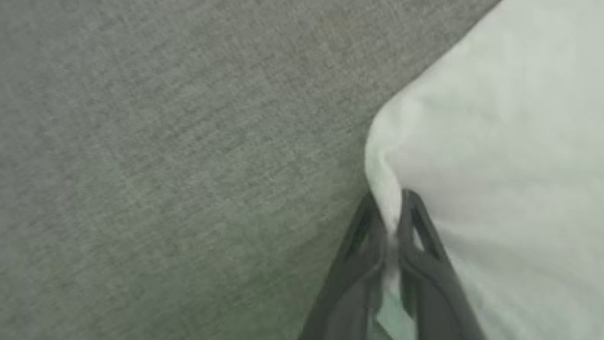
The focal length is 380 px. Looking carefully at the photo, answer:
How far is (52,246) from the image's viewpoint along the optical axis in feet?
0.336

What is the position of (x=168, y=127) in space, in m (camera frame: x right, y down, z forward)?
(-0.031, -0.010, 0.097)

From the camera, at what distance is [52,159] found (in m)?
0.101

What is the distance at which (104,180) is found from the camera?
9.9cm

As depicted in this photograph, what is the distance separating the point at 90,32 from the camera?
9.8 cm

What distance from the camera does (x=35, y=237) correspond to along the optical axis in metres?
0.102

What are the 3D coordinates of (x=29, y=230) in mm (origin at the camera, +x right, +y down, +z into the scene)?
(-65, 15, 103)

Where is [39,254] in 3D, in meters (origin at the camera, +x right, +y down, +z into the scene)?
(-0.063, 0.021, 0.103)

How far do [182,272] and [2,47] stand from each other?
68mm

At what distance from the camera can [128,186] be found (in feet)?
0.323

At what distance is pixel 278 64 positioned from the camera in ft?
0.308

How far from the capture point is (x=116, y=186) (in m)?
0.099

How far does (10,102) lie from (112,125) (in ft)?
0.084

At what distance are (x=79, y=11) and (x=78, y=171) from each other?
0.037 meters

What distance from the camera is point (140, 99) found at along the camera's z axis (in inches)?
3.83
